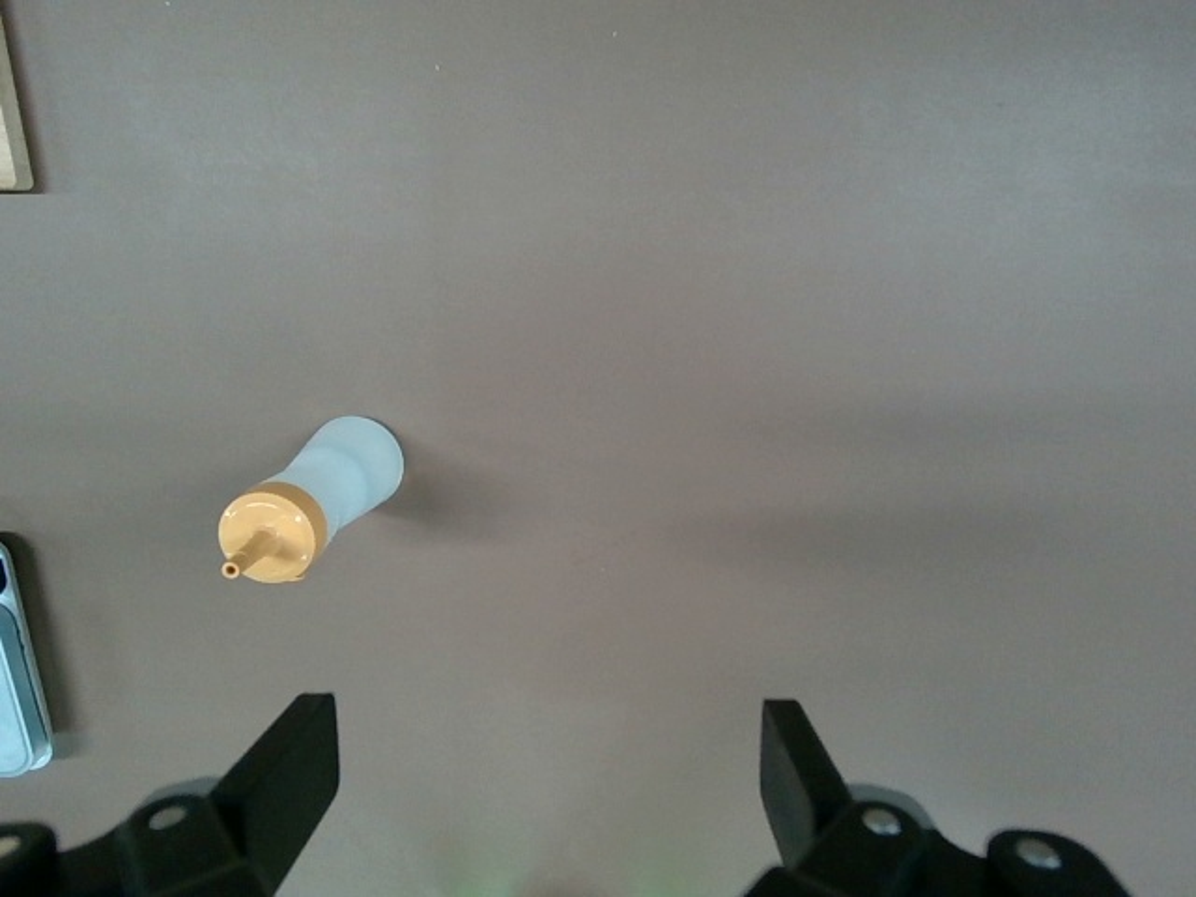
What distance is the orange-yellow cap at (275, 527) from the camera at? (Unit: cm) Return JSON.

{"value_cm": 38.6}

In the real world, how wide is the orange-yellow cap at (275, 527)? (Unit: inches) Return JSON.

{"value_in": 2.2}

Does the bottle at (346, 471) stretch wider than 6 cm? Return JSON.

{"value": false}

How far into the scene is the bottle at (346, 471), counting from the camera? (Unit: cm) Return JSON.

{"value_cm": 45.6}

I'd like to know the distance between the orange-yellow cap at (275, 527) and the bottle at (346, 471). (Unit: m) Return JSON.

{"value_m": 0.076}

